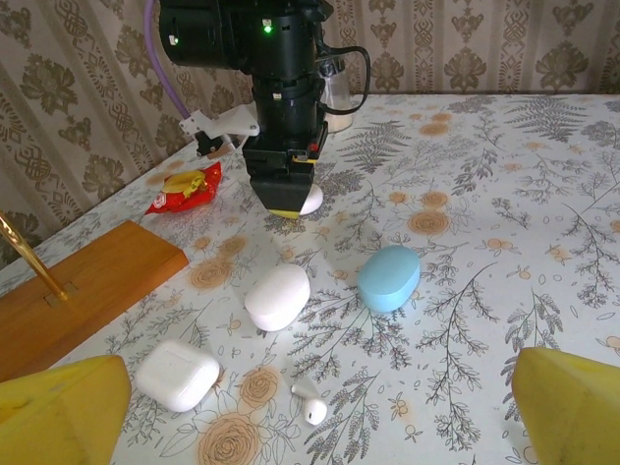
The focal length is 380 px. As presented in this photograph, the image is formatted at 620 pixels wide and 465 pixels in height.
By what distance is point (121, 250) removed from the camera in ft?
1.342

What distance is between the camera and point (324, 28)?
2.365ft

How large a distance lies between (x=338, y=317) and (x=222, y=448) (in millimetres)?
123

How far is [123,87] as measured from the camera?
0.569m

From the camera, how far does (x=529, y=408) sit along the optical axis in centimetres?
8.5

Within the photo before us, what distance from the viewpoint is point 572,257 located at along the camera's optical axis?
1.009 ft

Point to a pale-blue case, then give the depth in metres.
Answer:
(388,276), 0.294 metres

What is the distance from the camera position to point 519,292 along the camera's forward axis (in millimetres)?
290

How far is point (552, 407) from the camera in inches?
3.05

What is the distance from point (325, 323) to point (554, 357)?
0.758ft

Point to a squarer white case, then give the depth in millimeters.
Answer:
[177,374], 266 millimeters

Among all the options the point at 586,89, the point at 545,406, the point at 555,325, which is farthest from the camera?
the point at 586,89

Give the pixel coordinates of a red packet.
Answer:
[188,188]

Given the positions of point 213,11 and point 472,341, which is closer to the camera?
point 472,341

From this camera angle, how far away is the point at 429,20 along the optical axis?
0.625 metres

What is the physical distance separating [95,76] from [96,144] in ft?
0.305

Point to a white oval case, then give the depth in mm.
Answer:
[278, 295], 300 mm

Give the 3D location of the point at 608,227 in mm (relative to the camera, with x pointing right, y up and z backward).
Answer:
(258, 4, -325)

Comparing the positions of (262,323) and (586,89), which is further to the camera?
(586,89)

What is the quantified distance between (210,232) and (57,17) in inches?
13.55

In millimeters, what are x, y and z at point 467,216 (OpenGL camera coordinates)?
(154, 15, -373)
